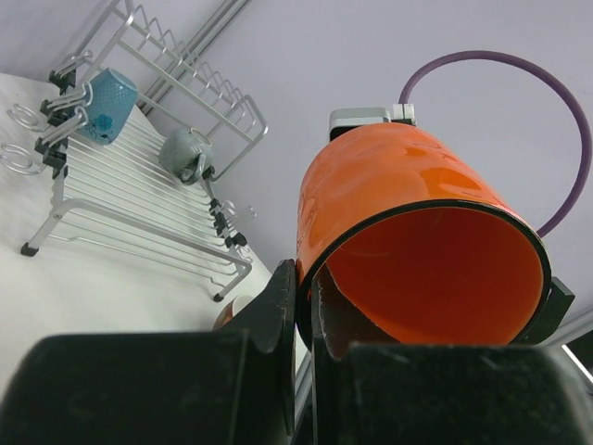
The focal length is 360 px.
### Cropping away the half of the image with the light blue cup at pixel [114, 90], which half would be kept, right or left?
right

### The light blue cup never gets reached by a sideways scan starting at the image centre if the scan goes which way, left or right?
right

